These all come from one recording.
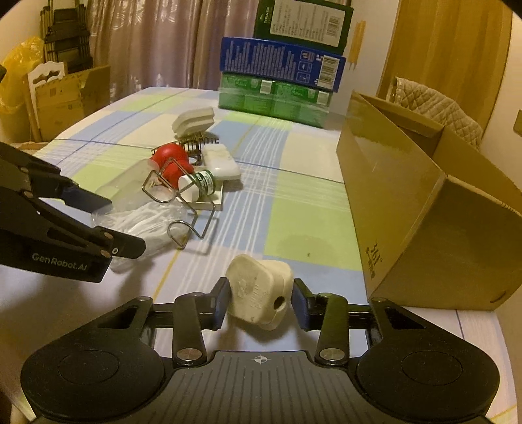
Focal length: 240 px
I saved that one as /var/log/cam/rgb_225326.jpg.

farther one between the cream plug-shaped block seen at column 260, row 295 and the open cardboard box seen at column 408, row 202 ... The open cardboard box
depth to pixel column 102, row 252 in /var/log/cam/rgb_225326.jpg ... 11.4 cm
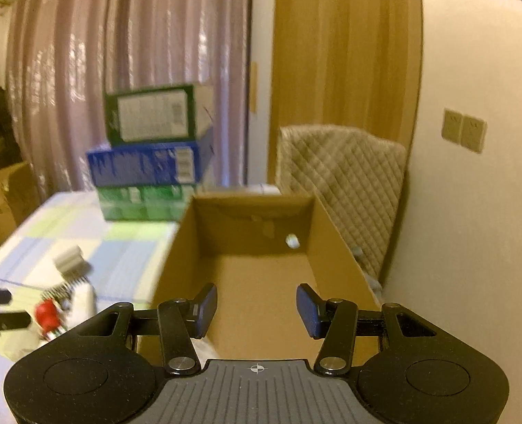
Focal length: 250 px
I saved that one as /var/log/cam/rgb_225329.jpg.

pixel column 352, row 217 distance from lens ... 78.0 cm
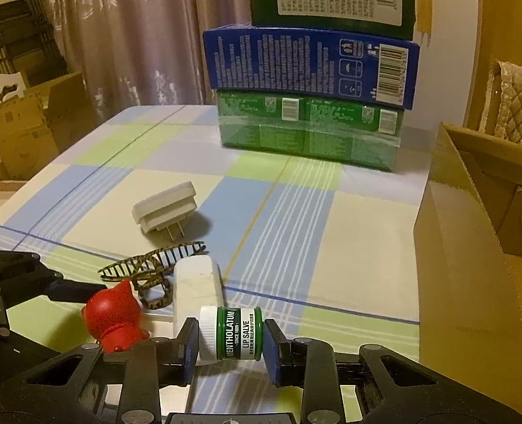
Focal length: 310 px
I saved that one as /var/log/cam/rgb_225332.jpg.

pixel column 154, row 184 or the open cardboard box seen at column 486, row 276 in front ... The open cardboard box seen at column 486, row 276
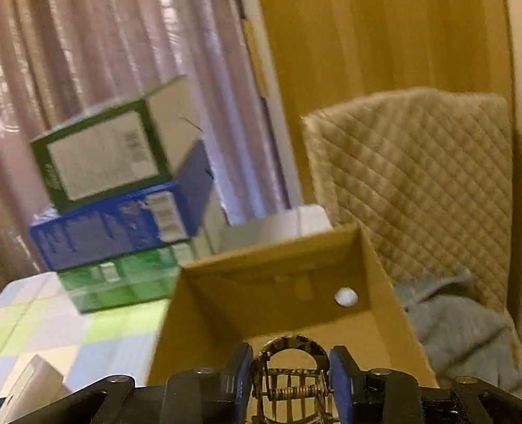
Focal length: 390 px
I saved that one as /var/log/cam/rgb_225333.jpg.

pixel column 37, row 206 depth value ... 163.0 cm
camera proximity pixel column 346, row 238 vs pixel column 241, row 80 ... Pixel column 346, row 238
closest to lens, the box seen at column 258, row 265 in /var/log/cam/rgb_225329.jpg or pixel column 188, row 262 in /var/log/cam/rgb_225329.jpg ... Pixel column 188, row 262 in /var/log/cam/rgb_225329.jpg
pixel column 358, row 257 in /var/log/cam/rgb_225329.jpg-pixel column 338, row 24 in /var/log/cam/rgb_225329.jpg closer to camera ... Pixel column 338, row 24 in /var/log/cam/rgb_225329.jpg
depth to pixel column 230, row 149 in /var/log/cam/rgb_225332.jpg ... 48.6 cm
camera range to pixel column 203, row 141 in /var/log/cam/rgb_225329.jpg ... 54.8 cm
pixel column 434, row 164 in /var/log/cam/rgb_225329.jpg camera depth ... 66.9 cm
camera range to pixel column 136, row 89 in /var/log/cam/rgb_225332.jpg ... 156.5 cm
